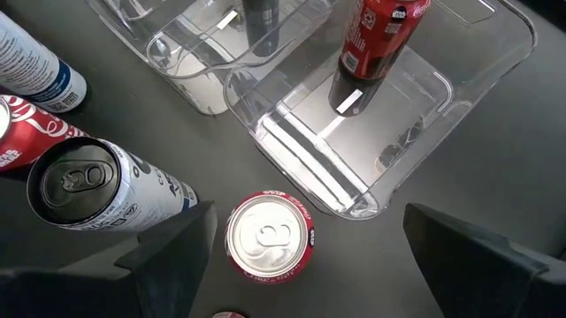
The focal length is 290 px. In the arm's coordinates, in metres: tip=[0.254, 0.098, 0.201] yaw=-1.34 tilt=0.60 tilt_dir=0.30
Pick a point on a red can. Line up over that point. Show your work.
Red can: pixel (268, 238)
Spot straight below the gripper: (306, 217)
Offset right in the image ≈ -0.025 m
Offset up in the image ≈ -0.014 m
Image right, in the arm's axes = (cos(yaw), sin(yaw)) = (cos(-1.34), sin(-1.34)) = (0.229, -0.973)
Image up, in the arm's axes = (-sin(yaw), cos(yaw)) = (0.973, 0.229)
Move = offset right × image right + offset up × image up = -0.025 × (0.229, -0.973) + (-0.014) × (0.973, 0.229) = (-0.019, 0.021) m
Target = tip + move = (0.254, 0.098) + (-0.019, 0.021) = (0.235, 0.119) m
Length of the move = √((-0.019)² + 0.021²) = 0.028 m
Lined up before moving (within 0.02 m)? 0.028 ≥ 0.02, so no
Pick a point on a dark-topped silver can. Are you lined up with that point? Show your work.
Dark-topped silver can: pixel (76, 185)
Spot straight below the gripper: (306, 217)
Offset right in the image ≈ -0.136 m
Offset up in the image ≈ 0.017 m
Image right, in the arm's axes = (cos(yaw), sin(yaw)) = (cos(-1.34), sin(-1.34)) = (0.229, -0.973)
Image up, in the arm's axes = (-sin(yaw), cos(yaw)) = (0.973, 0.229)
Move = offset right × image right + offset up × image up = -0.136 × (0.229, -0.973) + 0.017 × (0.973, 0.229) = (-0.015, 0.136) m
Target = tip + move = (0.254, 0.098) + (-0.015, 0.136) = (0.239, 0.234) m
Length of the move = √((-0.015)² + 0.136²) = 0.137 m
Lined up (within 0.02 m)? 0.137 ≥ 0.02, so no
